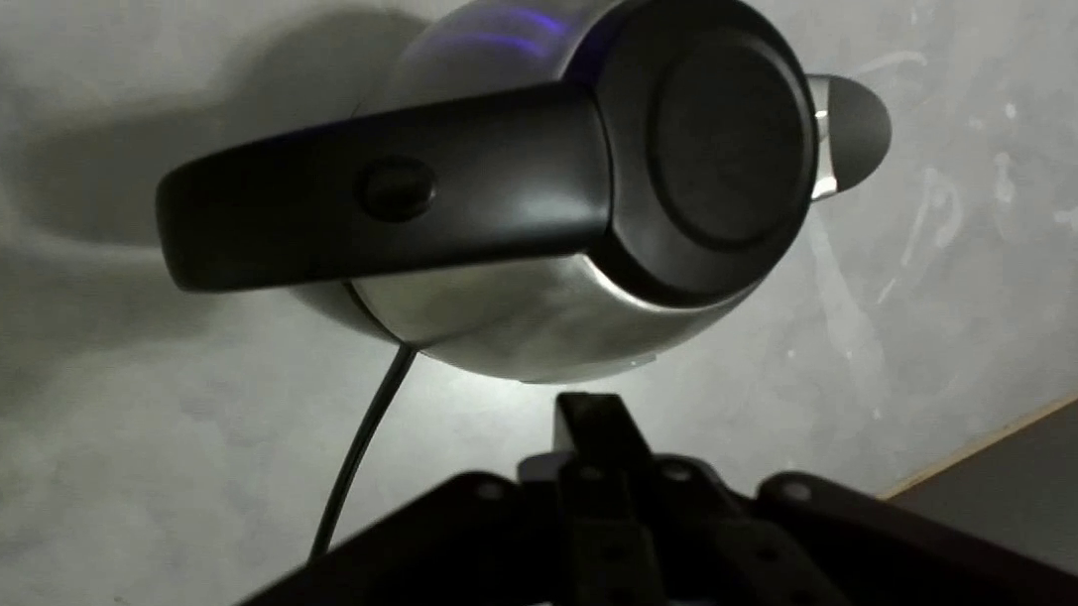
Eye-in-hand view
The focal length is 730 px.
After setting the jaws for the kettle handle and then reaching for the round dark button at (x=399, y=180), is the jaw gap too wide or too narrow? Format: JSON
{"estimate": "too wide"}

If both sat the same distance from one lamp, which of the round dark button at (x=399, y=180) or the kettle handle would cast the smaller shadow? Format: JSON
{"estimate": "the round dark button"}

